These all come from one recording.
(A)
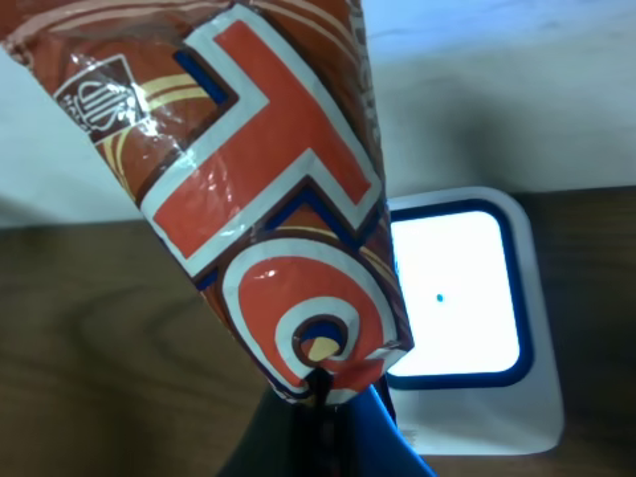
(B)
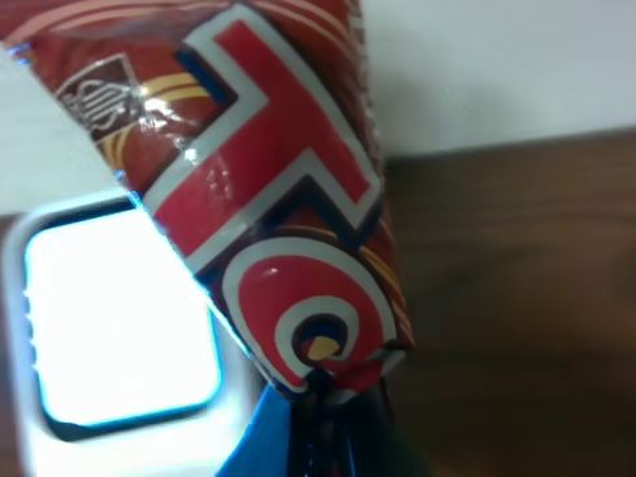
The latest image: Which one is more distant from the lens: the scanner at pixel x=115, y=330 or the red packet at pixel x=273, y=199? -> The scanner.
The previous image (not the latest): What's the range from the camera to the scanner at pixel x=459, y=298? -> 0.202 meters.
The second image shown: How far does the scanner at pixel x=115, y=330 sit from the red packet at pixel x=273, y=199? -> 0.122 meters.
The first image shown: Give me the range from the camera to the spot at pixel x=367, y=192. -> 0.071 meters.
